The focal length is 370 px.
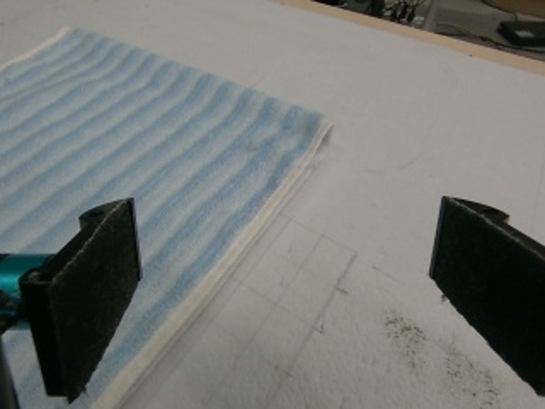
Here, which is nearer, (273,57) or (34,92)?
(34,92)

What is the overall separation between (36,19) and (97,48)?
0.339 ft

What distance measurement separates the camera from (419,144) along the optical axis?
0.847 ft

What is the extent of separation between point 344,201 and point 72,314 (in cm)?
17.4

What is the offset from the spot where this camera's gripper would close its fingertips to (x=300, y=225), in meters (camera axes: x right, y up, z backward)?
(0.014, -0.005, -0.093)

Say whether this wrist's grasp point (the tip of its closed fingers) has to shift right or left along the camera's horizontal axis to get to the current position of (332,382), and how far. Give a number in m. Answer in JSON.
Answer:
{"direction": "right", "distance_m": 0.024}

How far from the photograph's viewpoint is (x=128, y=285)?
0.092 m

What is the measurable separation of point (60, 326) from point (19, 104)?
0.272 metres

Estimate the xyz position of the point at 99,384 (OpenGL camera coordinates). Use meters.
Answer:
(-0.069, -0.072, -0.142)

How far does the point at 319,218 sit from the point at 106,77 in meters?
0.215

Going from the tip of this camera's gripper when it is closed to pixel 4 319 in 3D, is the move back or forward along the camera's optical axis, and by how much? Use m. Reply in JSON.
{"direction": "back", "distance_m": 0.051}

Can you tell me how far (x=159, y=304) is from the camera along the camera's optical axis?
167 mm

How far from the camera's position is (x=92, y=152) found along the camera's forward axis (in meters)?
0.233

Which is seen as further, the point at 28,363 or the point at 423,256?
the point at 423,256

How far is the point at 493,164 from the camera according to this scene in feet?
0.814

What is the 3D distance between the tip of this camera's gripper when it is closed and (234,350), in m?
0.074

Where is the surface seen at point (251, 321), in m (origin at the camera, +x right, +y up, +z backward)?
(-0.010, -0.053, -0.167)

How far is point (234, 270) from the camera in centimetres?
18.4

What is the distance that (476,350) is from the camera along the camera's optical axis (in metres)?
0.166

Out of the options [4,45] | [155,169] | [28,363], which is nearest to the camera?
[28,363]

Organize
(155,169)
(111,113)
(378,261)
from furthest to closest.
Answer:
(111,113)
(155,169)
(378,261)

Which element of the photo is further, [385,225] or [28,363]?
[385,225]

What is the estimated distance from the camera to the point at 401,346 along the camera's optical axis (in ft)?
0.539

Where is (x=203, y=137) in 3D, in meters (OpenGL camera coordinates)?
(-0.047, 0.046, -0.250)

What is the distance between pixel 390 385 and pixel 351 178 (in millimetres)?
120

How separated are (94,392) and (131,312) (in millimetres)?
35

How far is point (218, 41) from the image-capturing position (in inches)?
13.57
